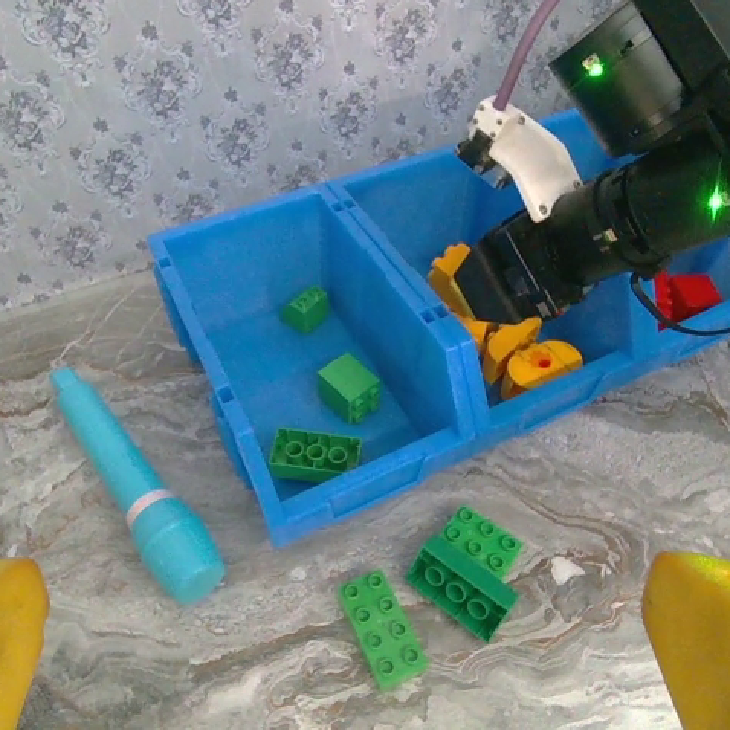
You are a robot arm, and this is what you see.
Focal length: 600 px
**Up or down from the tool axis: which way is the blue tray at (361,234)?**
Down

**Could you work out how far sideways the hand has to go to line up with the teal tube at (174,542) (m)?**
Left 0.103 m

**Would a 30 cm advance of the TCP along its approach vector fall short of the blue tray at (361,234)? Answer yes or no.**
Yes

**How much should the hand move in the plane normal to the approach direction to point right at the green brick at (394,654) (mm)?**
Right 33 mm and down 236 mm

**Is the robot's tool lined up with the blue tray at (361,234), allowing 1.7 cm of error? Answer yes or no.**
No

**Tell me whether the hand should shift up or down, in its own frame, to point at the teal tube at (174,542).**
Down

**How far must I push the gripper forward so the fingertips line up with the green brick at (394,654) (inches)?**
7.0 in

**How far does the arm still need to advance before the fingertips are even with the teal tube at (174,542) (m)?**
0.220 m

